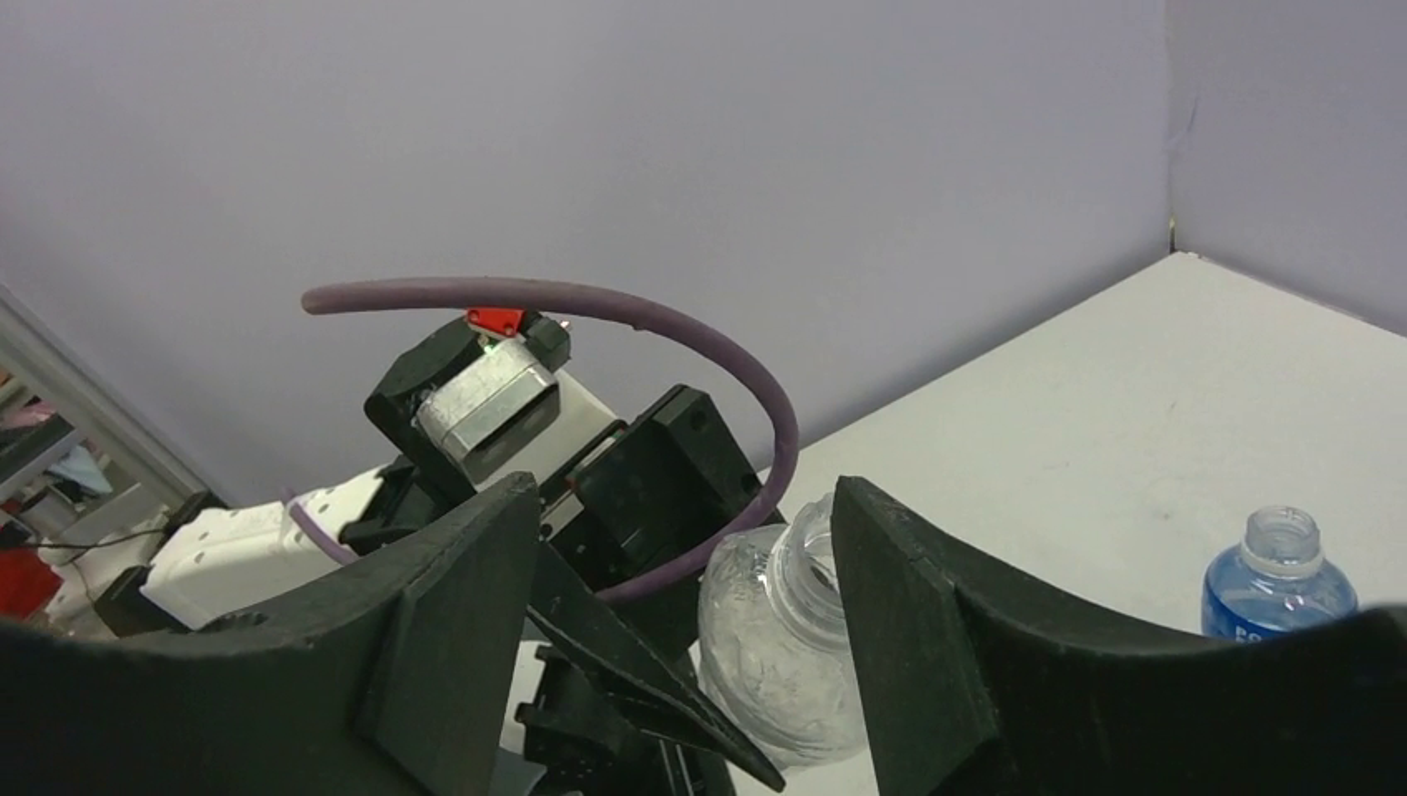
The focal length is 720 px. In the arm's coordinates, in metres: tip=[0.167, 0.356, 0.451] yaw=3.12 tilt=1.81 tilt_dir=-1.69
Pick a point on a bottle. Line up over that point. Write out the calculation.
Bottle: at (1276, 589)
Where the gripper would land: (783, 663)
Offset right in the picture ≈ 0.199 m
Offset up in the picture ≈ 0.116 m
Picture right, in the arm's axes = (cos(yaw), sin(yaw)) = (cos(3.12), sin(3.12)) = (-1.000, 0.022)
Picture up, in the arm's axes = (-sin(yaw), cos(yaw)) = (-0.022, -1.000)
Move = offset right × picture right + offset up × picture up = 0.199 × (-1.000, 0.022) + 0.116 × (-0.022, -1.000) = (-0.202, -0.112) m
Goal = tip + move = (0.167, 0.356) + (-0.202, -0.112) = (-0.035, 0.244) m
Length of the move = √((-0.202)² + (-0.112)²) = 0.231 m
Lined up already (within 0.02 m)? 0.231 ≥ 0.02, so no
